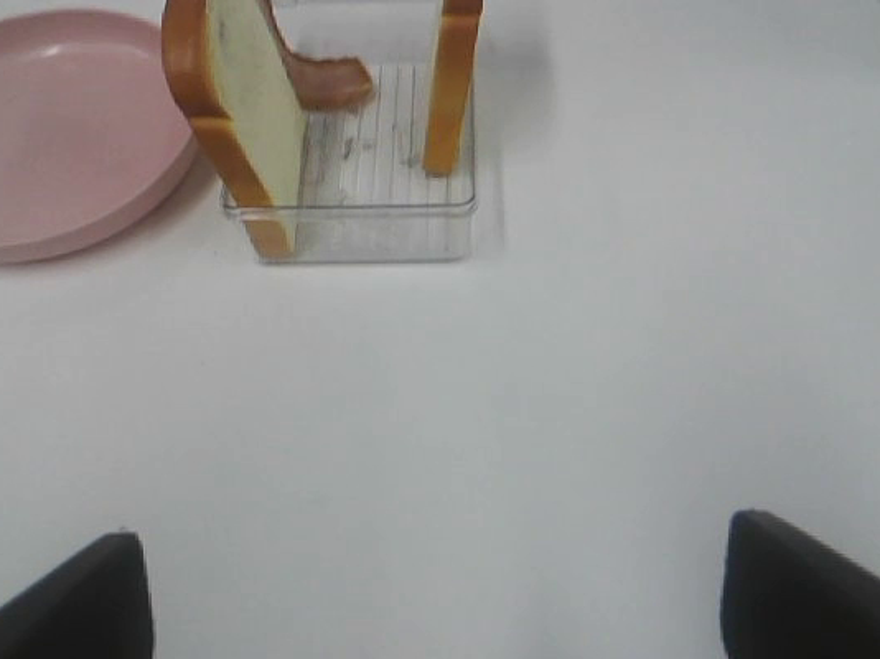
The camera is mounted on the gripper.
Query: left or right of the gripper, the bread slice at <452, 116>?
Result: The bread slice at <452, 116>? right.
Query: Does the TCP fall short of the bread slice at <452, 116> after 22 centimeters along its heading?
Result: Yes
